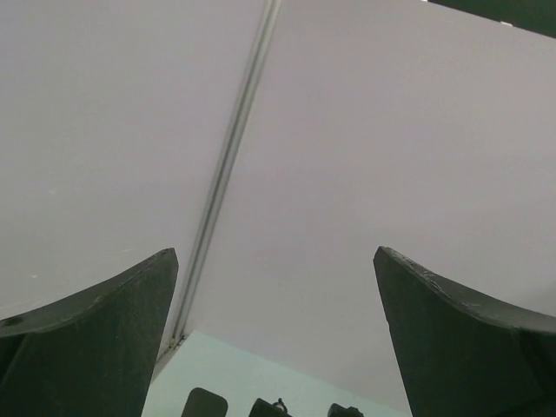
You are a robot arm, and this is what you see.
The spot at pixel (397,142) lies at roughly 769 millimetres from the camera.
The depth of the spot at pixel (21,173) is 304 millimetres.
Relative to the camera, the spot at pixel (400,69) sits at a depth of 742 millimetres.
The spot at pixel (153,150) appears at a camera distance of 512 millimetres.
